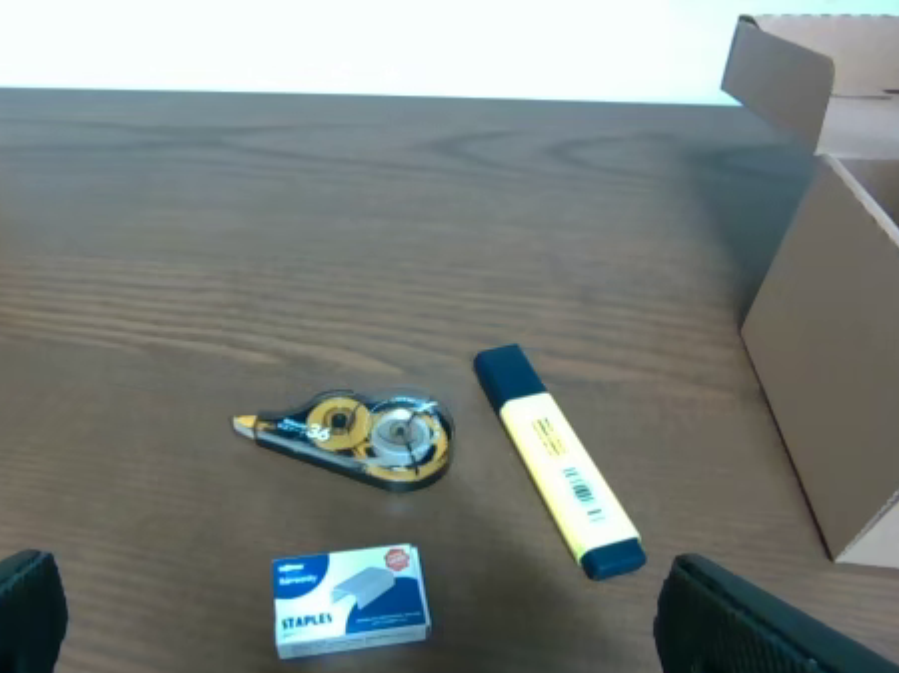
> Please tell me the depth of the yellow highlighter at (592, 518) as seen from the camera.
24.3 cm.
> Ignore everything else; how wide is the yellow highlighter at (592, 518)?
2.4 cm.
